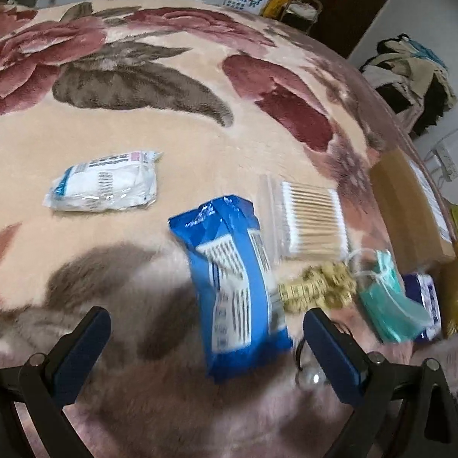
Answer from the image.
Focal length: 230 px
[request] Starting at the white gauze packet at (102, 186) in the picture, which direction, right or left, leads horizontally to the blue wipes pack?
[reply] right
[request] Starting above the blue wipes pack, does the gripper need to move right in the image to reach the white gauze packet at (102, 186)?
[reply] no
